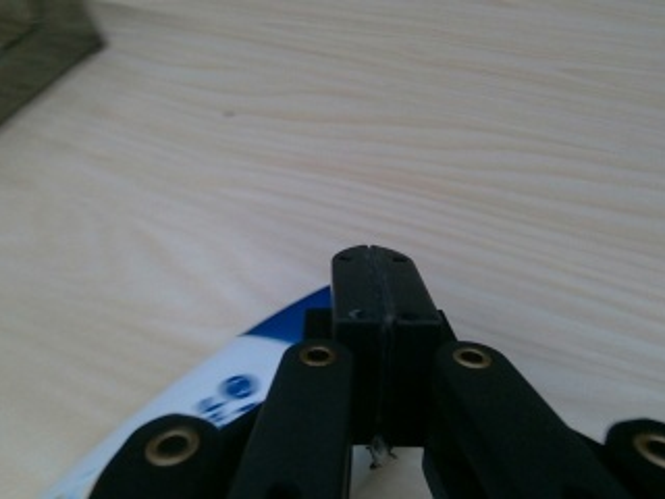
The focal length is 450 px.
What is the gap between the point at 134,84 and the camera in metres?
0.26

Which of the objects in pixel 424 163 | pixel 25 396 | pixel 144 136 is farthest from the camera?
pixel 144 136

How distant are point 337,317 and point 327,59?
0.22 meters

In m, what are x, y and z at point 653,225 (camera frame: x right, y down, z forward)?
(0.125, -0.009, 0.178)

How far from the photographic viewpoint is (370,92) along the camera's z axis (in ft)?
0.78

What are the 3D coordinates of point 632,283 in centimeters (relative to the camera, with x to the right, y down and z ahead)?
(10.9, 1.2, 16.5)

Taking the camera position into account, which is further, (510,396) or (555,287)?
(555,287)

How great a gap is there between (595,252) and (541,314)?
36mm

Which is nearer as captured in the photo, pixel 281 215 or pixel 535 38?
pixel 281 215

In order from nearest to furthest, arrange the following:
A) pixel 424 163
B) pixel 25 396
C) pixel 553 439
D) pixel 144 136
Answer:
pixel 553 439, pixel 25 396, pixel 424 163, pixel 144 136

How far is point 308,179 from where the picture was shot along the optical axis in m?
0.21

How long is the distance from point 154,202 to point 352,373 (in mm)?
169

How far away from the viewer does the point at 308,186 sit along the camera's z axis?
20.5 cm

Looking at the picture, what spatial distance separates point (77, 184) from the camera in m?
0.22

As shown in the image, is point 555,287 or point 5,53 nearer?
point 555,287

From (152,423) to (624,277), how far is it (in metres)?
0.17

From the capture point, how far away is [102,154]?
22.9cm

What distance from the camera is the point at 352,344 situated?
0.08 m

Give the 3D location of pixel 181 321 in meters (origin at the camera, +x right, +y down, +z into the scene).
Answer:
(-0.058, 0.027, 0.172)

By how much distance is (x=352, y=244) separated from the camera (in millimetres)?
186

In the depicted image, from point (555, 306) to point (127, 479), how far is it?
153 millimetres

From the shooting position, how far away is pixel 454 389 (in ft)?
0.21
